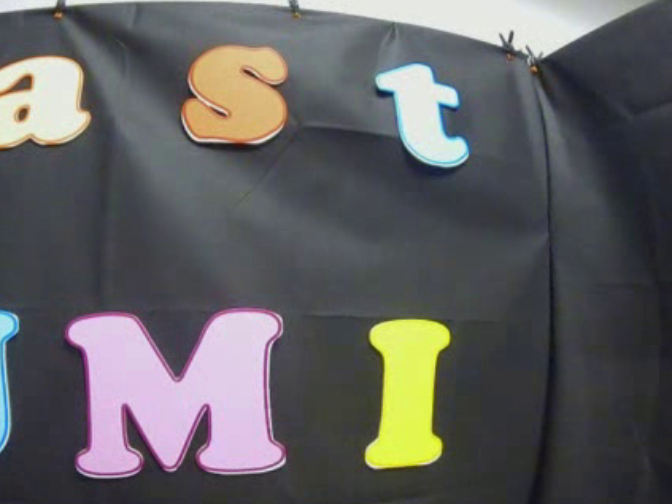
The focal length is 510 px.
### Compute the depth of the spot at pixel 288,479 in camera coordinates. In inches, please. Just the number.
30.9

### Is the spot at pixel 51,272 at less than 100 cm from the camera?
Yep.

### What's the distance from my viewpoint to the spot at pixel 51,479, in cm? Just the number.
67.1

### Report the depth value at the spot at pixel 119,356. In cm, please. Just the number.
75.3

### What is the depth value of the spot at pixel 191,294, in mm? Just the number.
808

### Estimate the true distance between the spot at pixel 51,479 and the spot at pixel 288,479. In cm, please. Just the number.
41.2

